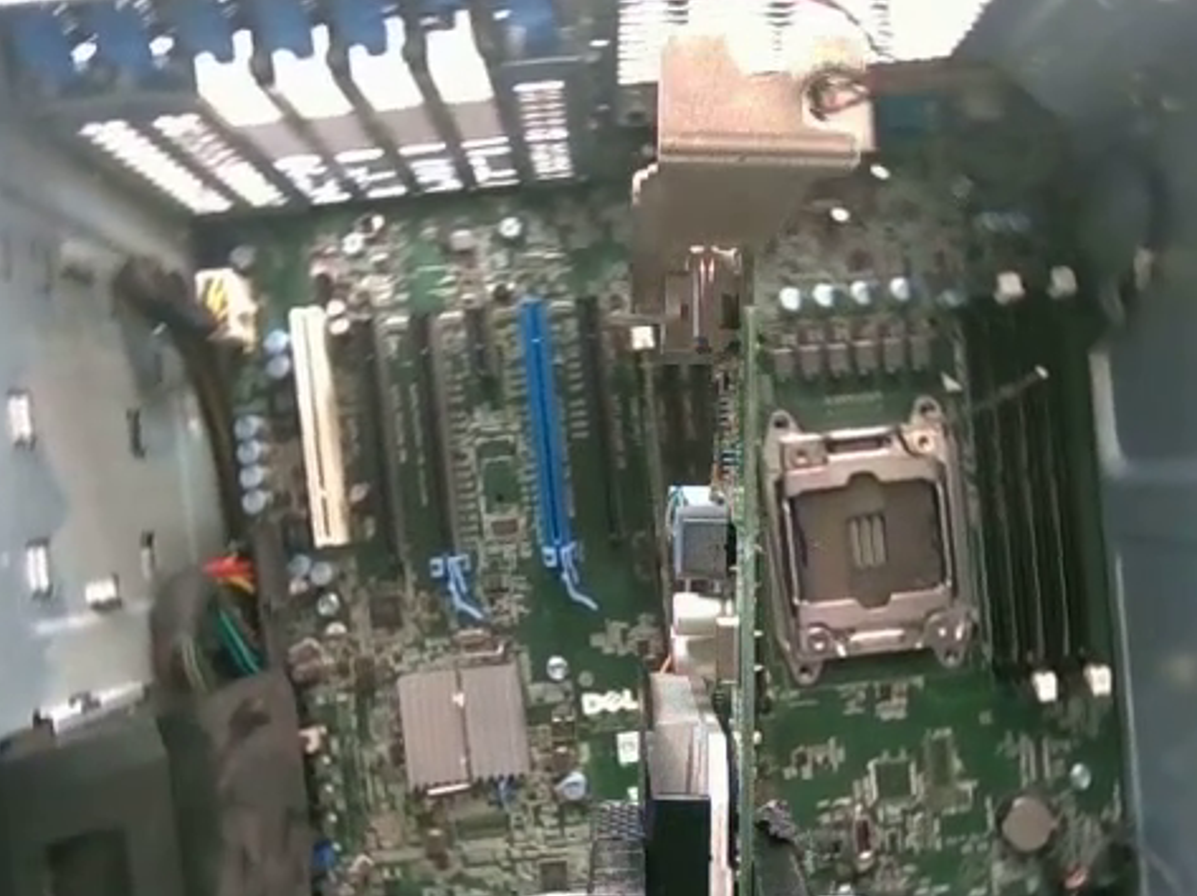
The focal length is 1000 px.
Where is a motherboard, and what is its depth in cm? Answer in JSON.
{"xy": [831, 515], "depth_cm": 37.4}
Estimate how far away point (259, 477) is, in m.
0.364
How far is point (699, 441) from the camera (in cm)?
37.2
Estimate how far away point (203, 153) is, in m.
0.302
